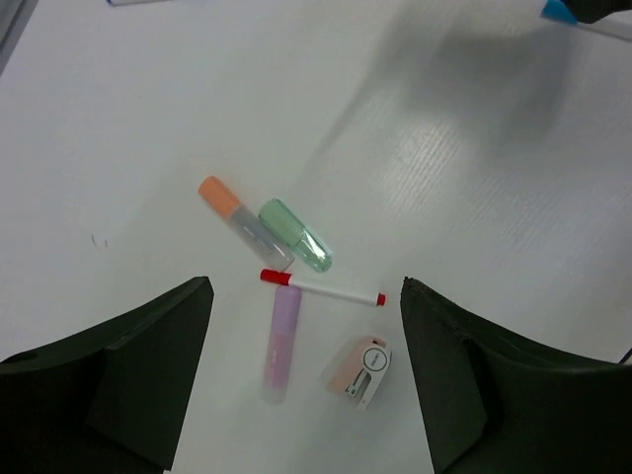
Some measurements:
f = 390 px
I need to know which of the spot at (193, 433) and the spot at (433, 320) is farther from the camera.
The spot at (193, 433).
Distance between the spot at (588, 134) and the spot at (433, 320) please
~12.1in.
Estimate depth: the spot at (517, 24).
~13.0in.
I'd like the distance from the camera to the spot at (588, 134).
~12.6in.
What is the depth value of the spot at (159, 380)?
~4.1in.
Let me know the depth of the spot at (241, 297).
~15.5in.
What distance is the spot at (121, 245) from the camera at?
~16.6in.
